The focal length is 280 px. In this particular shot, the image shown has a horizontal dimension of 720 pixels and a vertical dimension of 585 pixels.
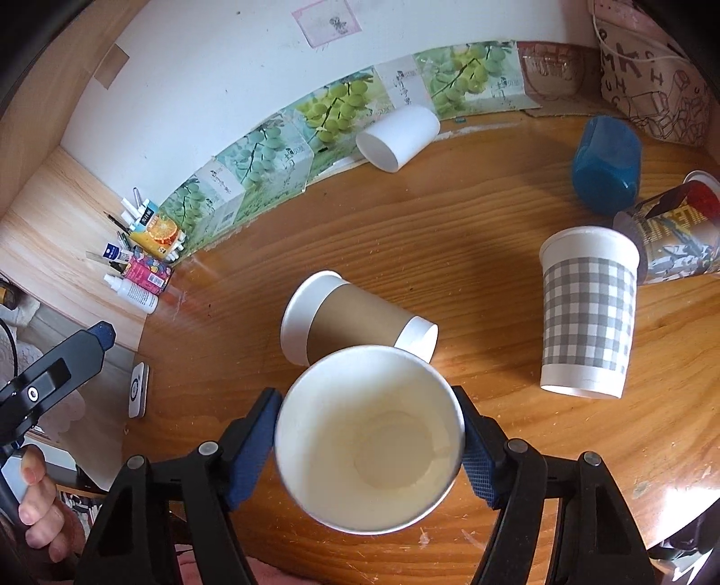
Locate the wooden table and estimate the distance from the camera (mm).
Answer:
[473,234], 215 mm

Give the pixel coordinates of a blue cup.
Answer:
(605, 164)

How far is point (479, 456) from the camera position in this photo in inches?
2.92

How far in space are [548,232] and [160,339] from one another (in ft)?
1.804

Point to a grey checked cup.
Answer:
(587, 315)

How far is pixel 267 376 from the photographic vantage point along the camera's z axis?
0.799 ft

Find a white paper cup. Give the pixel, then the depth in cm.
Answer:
[370, 439], 10.6 cm

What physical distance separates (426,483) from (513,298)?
0.147 meters

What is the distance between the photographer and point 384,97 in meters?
0.310

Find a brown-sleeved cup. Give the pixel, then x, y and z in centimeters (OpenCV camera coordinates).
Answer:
(356, 322), at (-0.5, 0.2, 15.5)

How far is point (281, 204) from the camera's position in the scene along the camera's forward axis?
1.206ft

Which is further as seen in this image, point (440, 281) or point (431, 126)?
point (431, 126)

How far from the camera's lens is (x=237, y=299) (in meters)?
0.315

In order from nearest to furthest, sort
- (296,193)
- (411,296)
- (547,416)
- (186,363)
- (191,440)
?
(547,416) < (411,296) < (191,440) < (186,363) < (296,193)

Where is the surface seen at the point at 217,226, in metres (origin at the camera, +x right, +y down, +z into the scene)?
(-0.274, -0.171, 0.445)

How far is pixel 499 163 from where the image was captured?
23.5 centimetres

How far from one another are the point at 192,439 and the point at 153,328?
0.288 metres

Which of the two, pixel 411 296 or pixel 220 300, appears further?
pixel 220 300

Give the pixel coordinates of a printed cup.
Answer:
[675, 239]

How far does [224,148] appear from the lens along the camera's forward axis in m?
0.365

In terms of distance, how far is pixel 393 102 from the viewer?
0.318 metres

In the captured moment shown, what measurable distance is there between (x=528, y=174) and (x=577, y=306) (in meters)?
0.183

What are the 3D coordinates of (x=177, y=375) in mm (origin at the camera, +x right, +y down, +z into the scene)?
(-259, 79, 316)
